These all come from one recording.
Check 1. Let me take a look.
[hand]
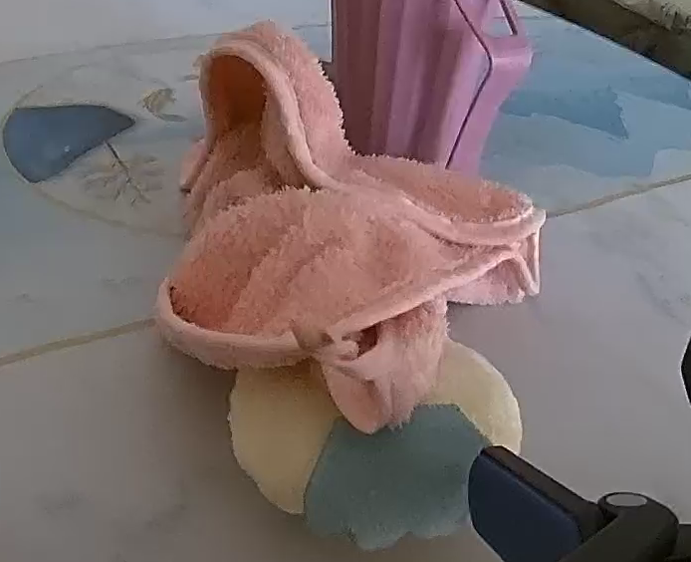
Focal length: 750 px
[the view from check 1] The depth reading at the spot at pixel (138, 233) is 292 mm.
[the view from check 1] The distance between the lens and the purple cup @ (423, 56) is 299 mm.
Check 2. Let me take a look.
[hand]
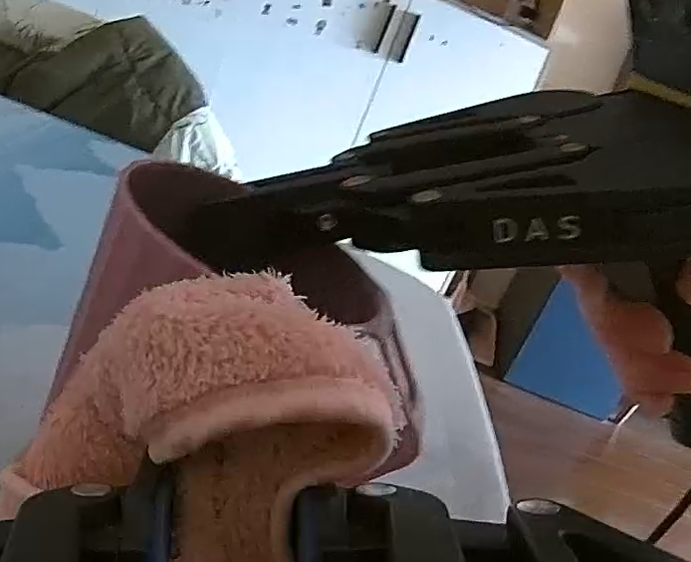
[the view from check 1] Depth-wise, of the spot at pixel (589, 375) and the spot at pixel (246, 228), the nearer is the spot at pixel (246, 228).
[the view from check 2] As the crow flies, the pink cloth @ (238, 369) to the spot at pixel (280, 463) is 17 mm.
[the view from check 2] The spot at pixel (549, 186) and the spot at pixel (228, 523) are 122 mm apart.
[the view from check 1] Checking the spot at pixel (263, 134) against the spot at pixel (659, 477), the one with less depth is the spot at pixel (659, 477).
